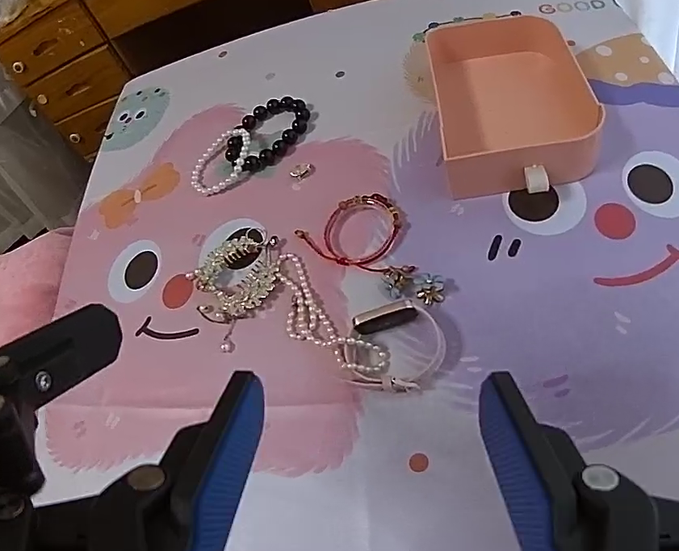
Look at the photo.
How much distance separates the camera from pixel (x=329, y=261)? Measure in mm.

391

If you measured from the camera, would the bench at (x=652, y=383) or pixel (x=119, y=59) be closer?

bench at (x=652, y=383)

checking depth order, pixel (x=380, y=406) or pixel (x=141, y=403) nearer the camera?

pixel (x=380, y=406)

